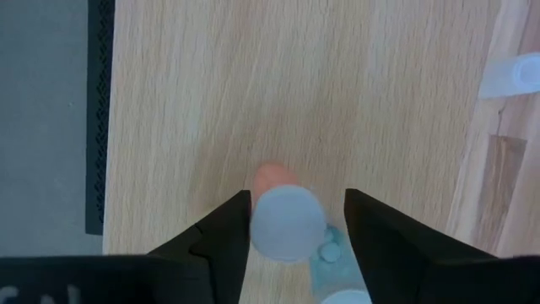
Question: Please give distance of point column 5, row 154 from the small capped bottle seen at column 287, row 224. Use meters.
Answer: 1.520

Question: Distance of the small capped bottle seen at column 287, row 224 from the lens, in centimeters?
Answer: 9.0

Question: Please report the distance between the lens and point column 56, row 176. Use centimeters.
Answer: 112.4

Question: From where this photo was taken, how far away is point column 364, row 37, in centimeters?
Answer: 13.9

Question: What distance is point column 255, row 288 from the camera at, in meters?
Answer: 0.162

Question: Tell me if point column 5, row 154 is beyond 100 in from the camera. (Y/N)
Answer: N.

